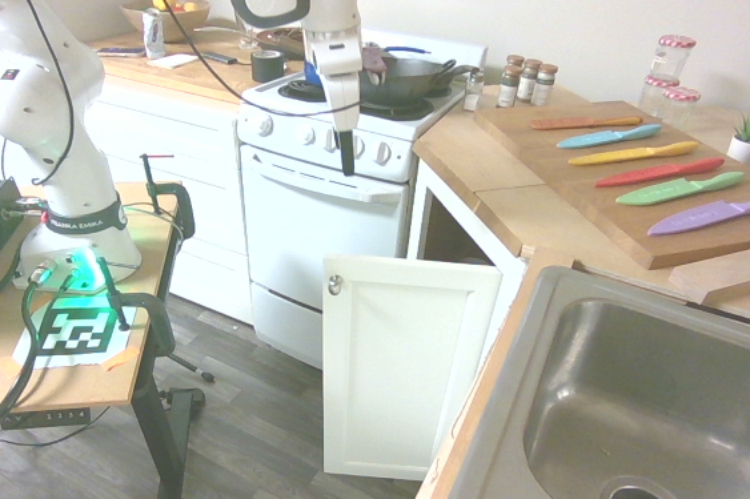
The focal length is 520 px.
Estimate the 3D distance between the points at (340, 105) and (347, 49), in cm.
7.6
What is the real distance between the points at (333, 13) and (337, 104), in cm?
12.1
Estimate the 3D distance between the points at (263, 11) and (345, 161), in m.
0.26
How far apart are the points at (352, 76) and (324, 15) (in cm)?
9.1
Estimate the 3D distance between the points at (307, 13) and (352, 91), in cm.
11.9
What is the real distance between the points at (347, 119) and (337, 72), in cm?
6.5
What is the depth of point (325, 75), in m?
0.75
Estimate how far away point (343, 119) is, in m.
0.77
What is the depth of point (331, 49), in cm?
74.1
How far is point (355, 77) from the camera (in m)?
0.74
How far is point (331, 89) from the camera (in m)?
0.75
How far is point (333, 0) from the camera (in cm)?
72.1
